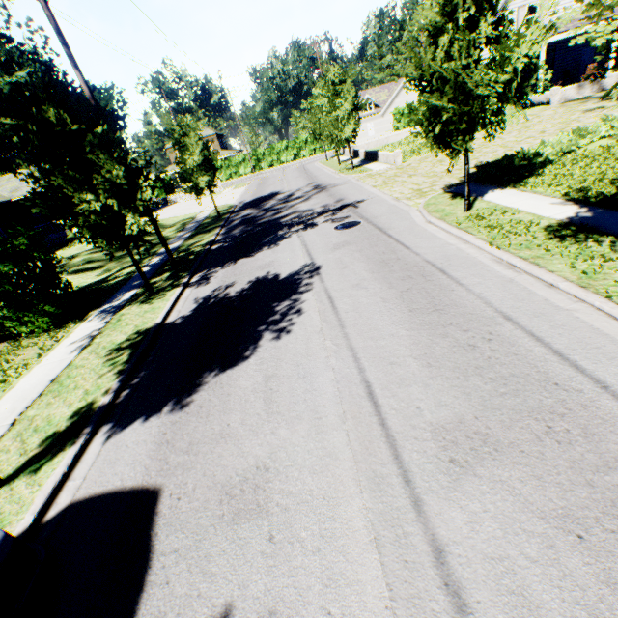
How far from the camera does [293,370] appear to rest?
559 cm

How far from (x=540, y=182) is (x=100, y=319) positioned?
15.5 meters

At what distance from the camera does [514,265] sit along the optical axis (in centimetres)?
671

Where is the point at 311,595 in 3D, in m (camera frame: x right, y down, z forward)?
(0.02, 2.60, 2.81)

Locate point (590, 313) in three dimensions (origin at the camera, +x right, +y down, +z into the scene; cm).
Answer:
(451, 7, 495)

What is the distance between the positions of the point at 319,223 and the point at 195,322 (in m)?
7.74

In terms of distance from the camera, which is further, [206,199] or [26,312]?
[206,199]

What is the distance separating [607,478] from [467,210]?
8.82 metres

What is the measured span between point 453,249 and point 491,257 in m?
1.05

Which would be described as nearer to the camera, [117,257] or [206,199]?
[117,257]

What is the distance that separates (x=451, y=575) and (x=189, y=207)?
34.4 m

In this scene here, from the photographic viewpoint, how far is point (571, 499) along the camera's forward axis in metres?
2.93

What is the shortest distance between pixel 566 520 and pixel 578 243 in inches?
234

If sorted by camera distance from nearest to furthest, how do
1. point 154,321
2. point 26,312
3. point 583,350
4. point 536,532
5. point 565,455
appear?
point 536,532 < point 565,455 < point 583,350 < point 154,321 < point 26,312

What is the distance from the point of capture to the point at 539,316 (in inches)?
204

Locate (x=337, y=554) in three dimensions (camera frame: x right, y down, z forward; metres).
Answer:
(0.28, 2.40, 3.02)

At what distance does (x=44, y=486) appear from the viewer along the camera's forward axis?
4.59 meters

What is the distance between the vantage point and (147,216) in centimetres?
970

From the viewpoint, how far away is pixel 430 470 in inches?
137

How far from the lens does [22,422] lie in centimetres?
618

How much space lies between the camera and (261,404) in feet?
16.6

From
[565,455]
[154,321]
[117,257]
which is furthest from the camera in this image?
[117,257]

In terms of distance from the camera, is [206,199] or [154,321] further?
[206,199]
